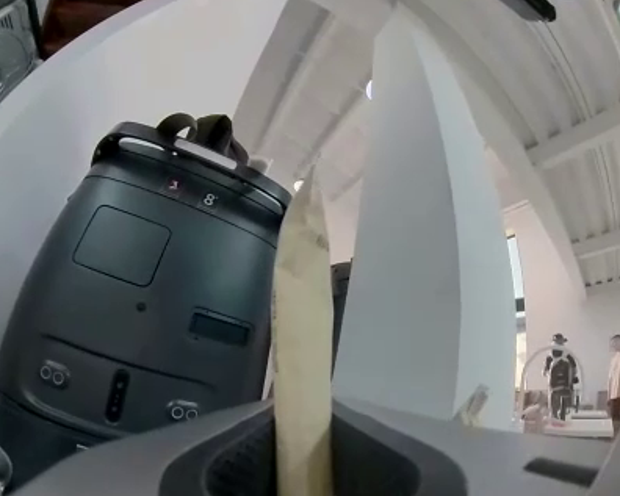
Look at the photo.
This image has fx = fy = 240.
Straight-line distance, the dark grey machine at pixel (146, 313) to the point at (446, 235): 475 millimetres.
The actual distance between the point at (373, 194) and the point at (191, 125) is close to 390 millimetres.
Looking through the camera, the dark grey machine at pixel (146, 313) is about 341 millimetres away.
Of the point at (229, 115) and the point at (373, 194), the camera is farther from the point at (229, 115).
